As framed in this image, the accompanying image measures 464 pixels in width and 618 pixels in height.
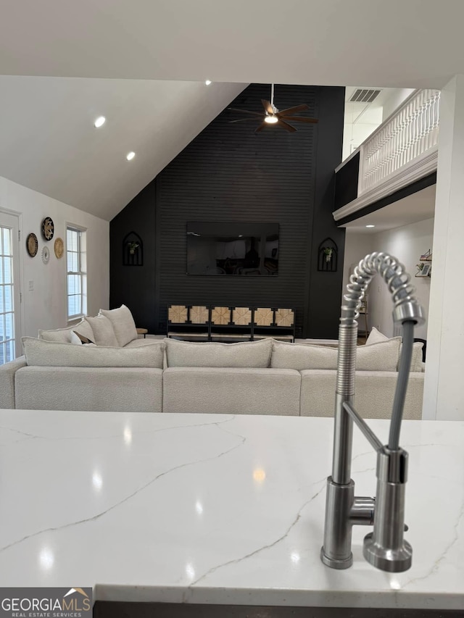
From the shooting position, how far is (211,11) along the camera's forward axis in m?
1.68

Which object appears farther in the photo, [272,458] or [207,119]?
[207,119]

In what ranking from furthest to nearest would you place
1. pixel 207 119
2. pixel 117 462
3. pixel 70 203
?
1. pixel 207 119
2. pixel 70 203
3. pixel 117 462

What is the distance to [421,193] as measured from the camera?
4820 mm

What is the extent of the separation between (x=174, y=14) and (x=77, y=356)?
195 cm

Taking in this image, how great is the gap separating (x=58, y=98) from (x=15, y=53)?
249cm

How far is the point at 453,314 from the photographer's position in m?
2.21

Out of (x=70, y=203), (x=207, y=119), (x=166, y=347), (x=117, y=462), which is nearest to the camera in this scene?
(x=117, y=462)

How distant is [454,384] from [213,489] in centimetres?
175

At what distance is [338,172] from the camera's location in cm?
806

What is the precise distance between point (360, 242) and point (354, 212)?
3.56m

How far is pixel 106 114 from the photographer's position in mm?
5125

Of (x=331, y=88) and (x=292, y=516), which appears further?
(x=331, y=88)

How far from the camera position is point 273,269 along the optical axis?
27.5 feet

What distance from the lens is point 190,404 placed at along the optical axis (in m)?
2.76

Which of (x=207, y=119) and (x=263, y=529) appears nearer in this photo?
(x=263, y=529)

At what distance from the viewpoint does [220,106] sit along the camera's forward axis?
784 cm

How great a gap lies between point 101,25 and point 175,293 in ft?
22.1

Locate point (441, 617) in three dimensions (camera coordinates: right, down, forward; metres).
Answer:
(0.33, 0.48, 0.69)

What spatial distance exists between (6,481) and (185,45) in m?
1.83

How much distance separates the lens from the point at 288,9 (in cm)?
166

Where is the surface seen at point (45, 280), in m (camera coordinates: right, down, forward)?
(-2.37, -0.37, 5.58)

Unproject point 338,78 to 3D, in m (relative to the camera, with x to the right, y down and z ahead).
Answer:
(0.54, -1.16, 2.22)
